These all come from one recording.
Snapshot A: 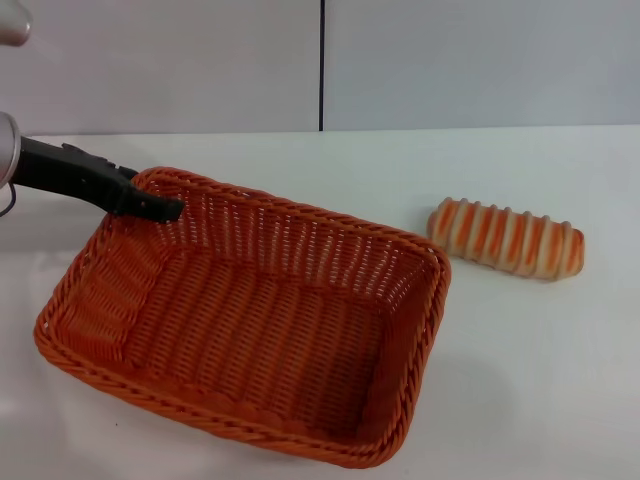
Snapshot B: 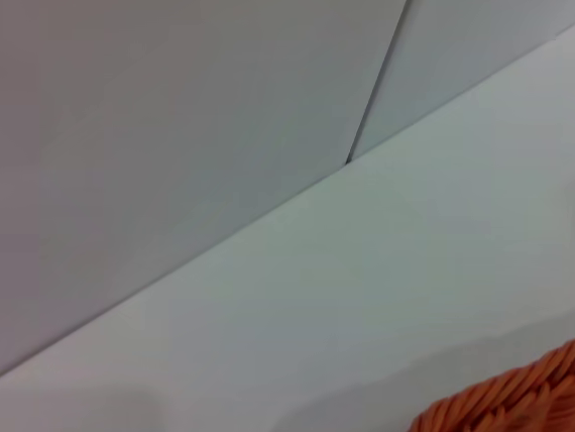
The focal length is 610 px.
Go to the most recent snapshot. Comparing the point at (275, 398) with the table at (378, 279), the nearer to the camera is the point at (275, 398).
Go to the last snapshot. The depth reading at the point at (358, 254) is 34.1cm.
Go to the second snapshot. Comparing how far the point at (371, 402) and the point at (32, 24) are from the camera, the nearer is the point at (32, 24).
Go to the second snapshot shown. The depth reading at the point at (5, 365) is 26.1cm.
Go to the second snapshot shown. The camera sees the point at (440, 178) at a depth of 39.0cm.
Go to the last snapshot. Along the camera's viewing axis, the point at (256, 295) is 31.3cm out.
